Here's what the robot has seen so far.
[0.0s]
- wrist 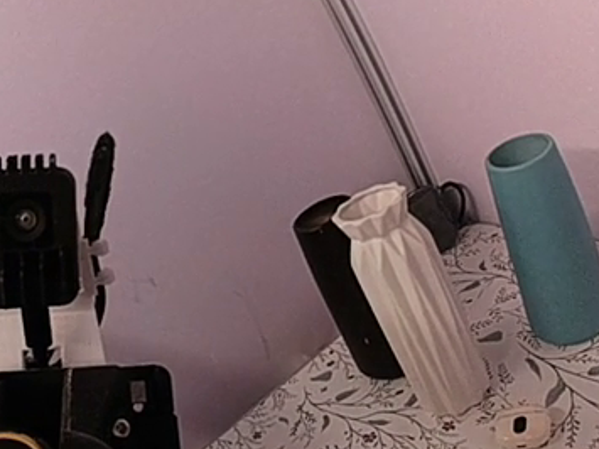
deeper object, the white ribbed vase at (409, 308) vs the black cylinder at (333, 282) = The black cylinder.
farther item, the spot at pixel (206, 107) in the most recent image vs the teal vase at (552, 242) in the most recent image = The spot at pixel (206, 107) in the most recent image.
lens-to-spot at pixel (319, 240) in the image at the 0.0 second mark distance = 59 cm.
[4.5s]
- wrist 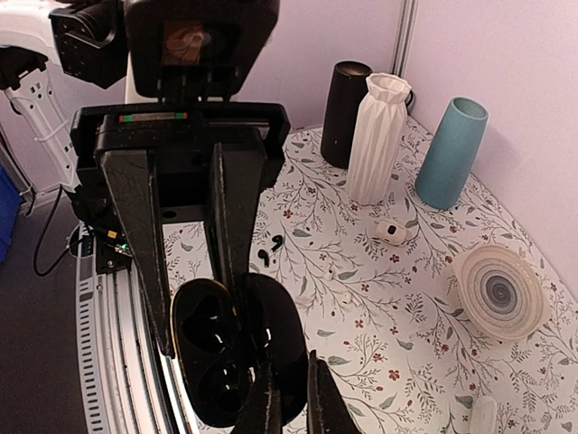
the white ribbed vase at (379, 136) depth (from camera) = 46 cm.
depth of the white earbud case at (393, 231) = 52 cm.
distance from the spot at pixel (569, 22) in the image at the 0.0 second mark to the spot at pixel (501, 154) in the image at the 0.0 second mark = 18 cm.
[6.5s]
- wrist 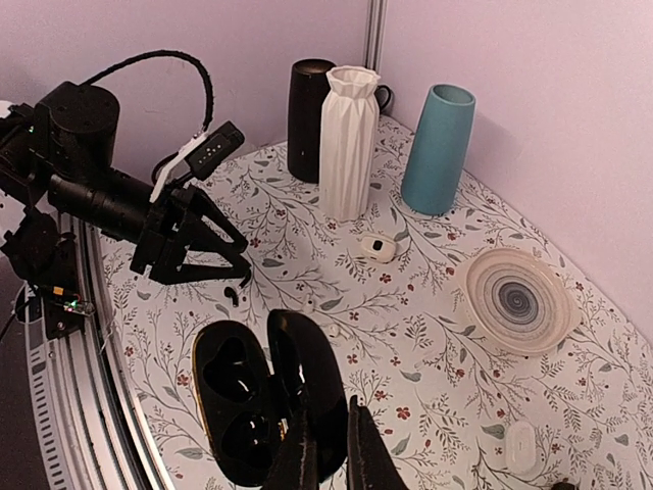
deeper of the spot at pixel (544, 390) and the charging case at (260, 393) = The spot at pixel (544, 390).
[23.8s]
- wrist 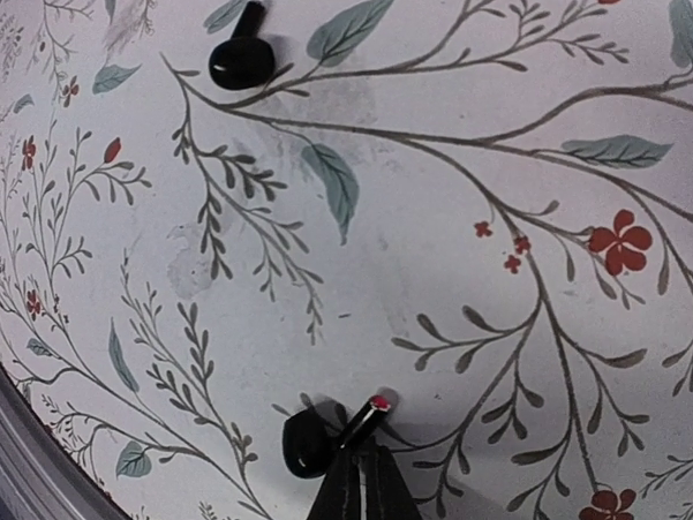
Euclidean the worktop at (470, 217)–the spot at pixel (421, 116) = 3 cm.
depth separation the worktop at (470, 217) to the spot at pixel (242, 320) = 2 cm.
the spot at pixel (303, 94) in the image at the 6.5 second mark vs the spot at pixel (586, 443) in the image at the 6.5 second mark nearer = The spot at pixel (586, 443) in the image at the 6.5 second mark.
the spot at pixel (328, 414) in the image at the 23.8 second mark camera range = 10 cm.
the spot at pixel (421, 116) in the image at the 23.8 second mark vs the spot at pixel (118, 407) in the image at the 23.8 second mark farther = The spot at pixel (118, 407) in the image at the 23.8 second mark.
